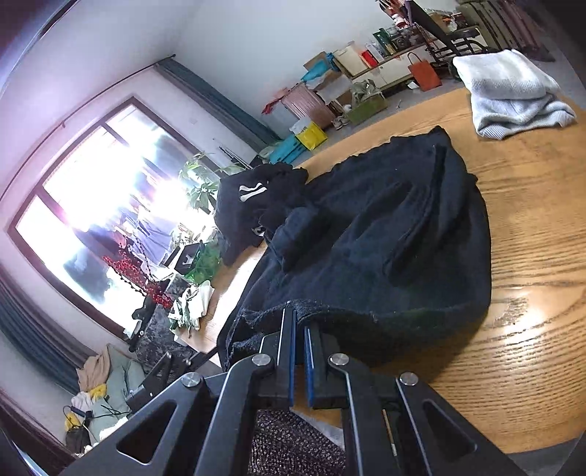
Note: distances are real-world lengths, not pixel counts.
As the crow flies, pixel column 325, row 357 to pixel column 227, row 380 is 3.9 centimeters.
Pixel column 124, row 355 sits 127.6 centimeters from the camera.
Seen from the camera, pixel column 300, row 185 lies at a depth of 56.5 centimeters.
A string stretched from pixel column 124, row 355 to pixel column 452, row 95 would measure 227.6 centimeters.
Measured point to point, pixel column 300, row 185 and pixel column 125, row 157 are 270.1 centimeters apart.
